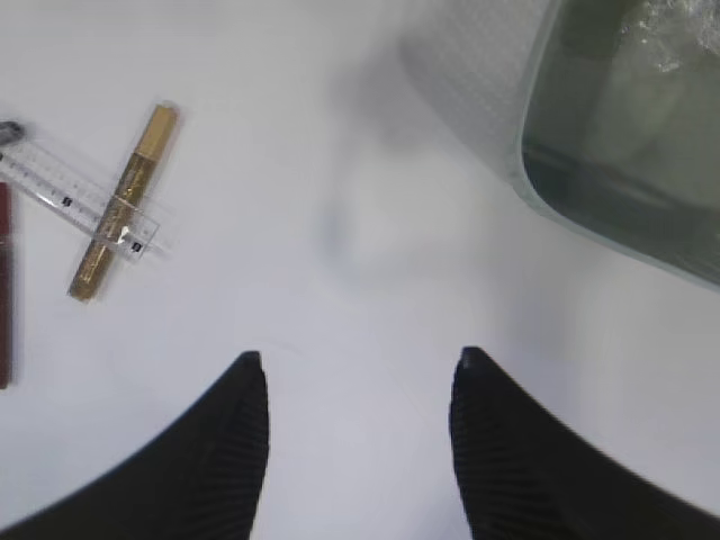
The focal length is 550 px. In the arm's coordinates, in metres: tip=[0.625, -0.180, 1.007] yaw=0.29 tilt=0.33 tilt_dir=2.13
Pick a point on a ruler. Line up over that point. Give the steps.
Ruler: pixel (30, 169)
Going straight down, the gripper lands at: (382, 252)
Error right in the image ≈ -0.219 m
Error up in the image ≈ 0.051 m
Image right, in the arm's axes = (cos(yaw), sin(yaw)) = (cos(0.29), sin(0.29)) = (0.958, 0.286)
Image up, in the arm's axes = (-sin(yaw), cos(yaw)) = (-0.286, 0.958)
Move = error right * image right + error up * image up = -0.219 * (0.958, 0.286) + 0.051 * (-0.286, 0.958) = (-0.224, -0.014) m
Target = tip + move = (0.625, -0.180) + (-0.224, -0.014) = (0.401, -0.194) m
Distance to move = sqrt((-0.224)^2 + (-0.014)^2) = 0.224 m
Lined up before moving (within 0.02 m)? 0.224 >= 0.02, so no
